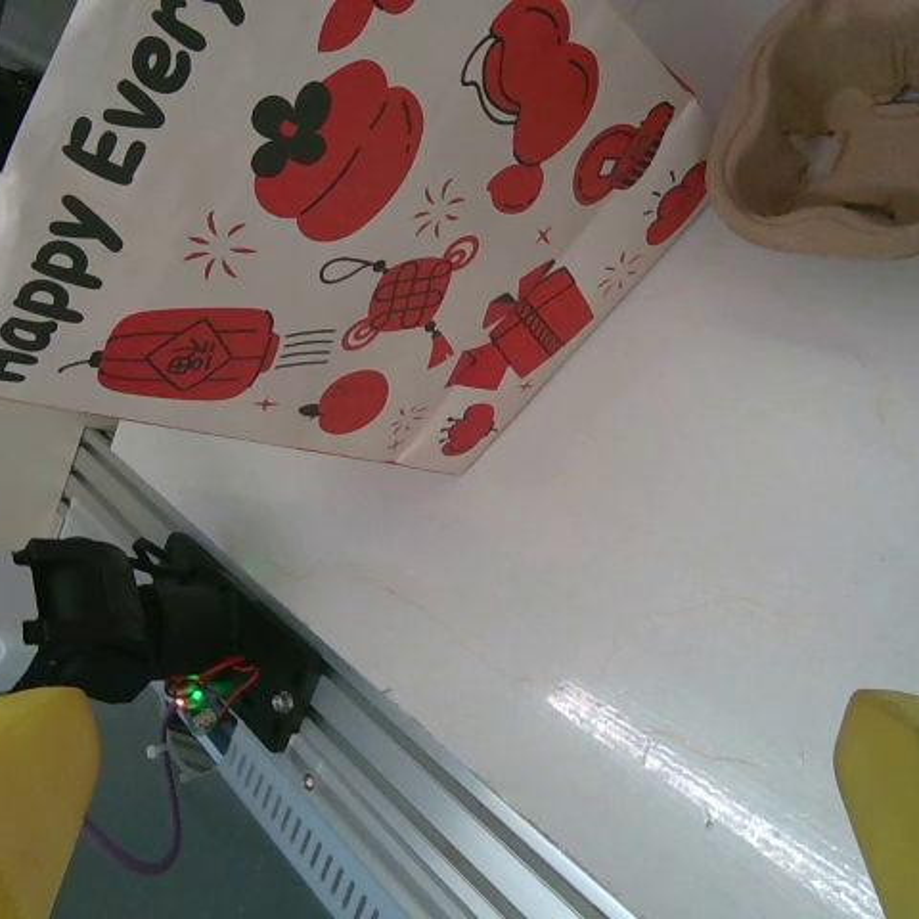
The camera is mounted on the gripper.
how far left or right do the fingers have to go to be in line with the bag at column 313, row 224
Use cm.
5.0 centimetres to the left.
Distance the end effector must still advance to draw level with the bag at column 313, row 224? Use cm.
18.7 centimetres.
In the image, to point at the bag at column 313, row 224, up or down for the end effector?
Up.
